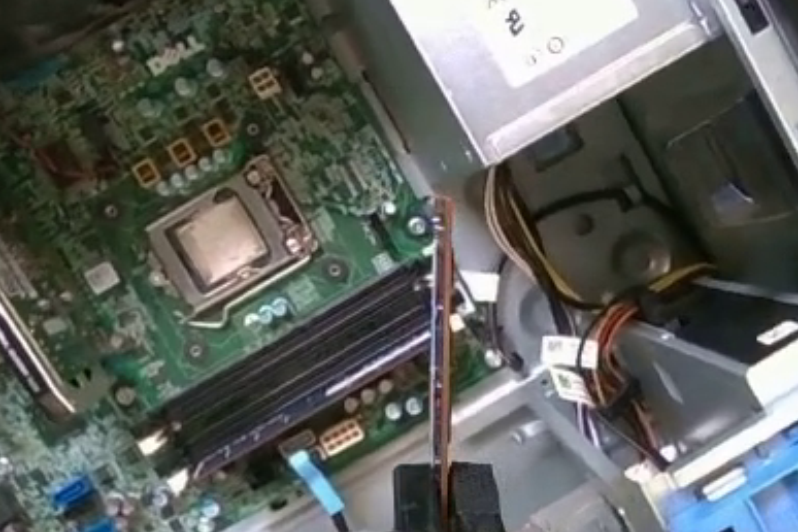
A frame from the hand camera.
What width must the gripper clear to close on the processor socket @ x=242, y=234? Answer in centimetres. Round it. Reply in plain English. The true width of the processor socket @ x=242, y=234 is 7 centimetres.
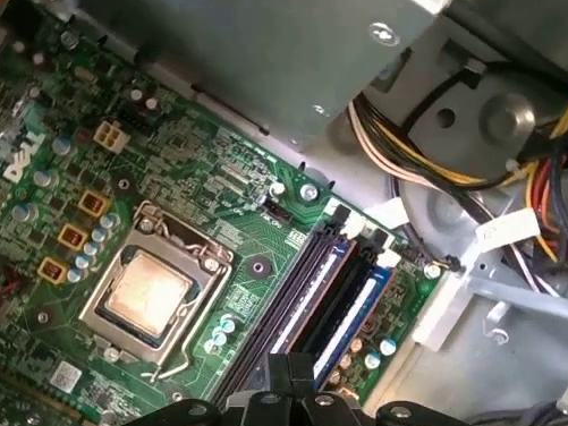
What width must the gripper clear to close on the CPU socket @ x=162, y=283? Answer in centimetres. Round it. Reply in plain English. The true width of the CPU socket @ x=162, y=283 is 5 centimetres.
